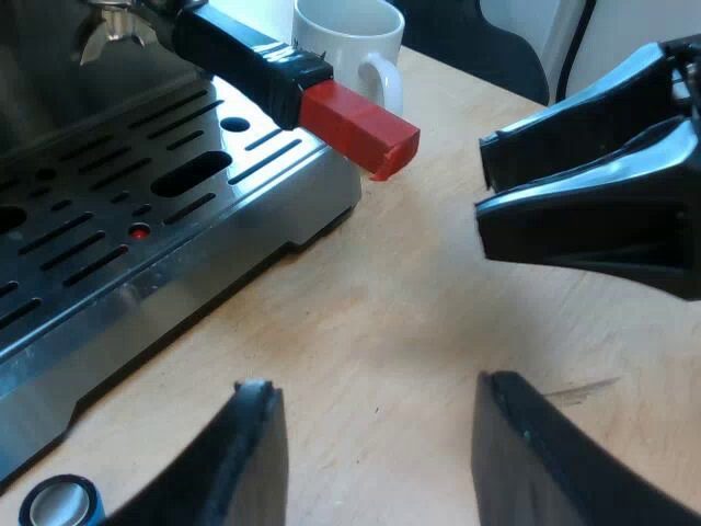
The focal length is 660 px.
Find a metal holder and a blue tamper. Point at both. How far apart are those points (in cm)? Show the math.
Metal holder: at (115, 33), depth ≈ 32.8 cm
Blue tamper: at (60, 504), depth ≈ 21.7 cm
Difference across the image ≈ 19.5 cm
Depth difference = 32.8 − 21.7 = 11.1 cm
Distance = √(difference across the image² + depth difference²) = √(19.5² + 11.1²) = 22.4 cm
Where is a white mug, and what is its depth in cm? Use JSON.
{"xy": [351, 44], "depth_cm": 45.5}
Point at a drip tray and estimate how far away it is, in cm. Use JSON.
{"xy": [131, 208], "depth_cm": 34.7}
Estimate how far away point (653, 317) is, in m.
0.435
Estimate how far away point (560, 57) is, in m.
1.313
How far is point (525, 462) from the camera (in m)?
0.090
